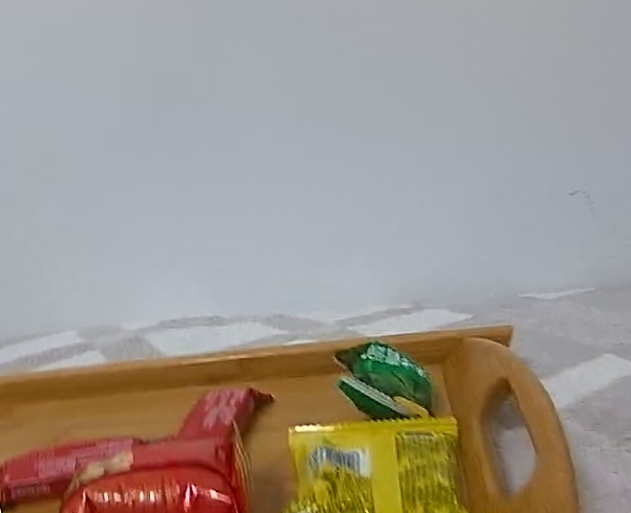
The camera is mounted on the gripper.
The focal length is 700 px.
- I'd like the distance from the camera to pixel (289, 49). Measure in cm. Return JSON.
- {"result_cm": 60.5}
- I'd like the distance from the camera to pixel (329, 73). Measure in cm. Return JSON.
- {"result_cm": 60.8}
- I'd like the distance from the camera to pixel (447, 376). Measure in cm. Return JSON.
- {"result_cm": 37.5}
